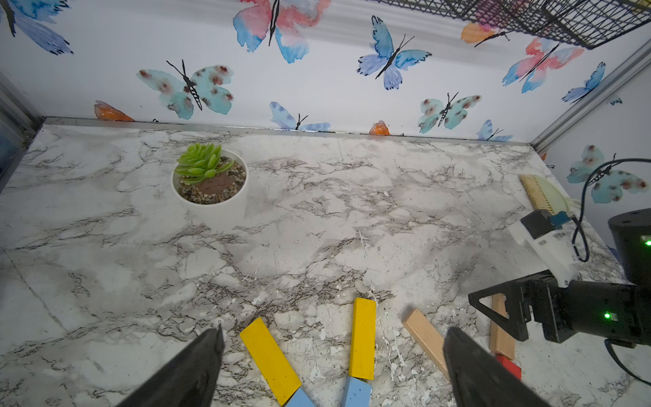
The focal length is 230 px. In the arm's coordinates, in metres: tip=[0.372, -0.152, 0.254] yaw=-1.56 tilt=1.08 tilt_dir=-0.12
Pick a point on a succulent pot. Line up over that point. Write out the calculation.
Succulent pot: at (211, 183)
Where the gripper would land: (287, 359)
Error right in the image ≈ -0.118 m
Error up in the image ≈ 0.175 m
Image right, in the arm's axes = (cos(yaw), sin(yaw)) = (cos(-1.56), sin(-1.56)) = (0.011, -1.000)
Image up, in the arm's axes = (-sin(yaw), cos(yaw)) = (1.000, 0.011)
Move = error right · image right + error up · image up = -0.118 · (0.011, -1.000) + 0.175 · (1.000, 0.011) = (0.174, 0.120) m
Target = tip + move = (0.372, -0.152) + (0.174, 0.120) = (0.546, -0.032) m
Length of the move = √(0.174² + 0.120²) = 0.211 m
Lined up to begin with (within 0.02 m)? 0.211 ≥ 0.02, so no
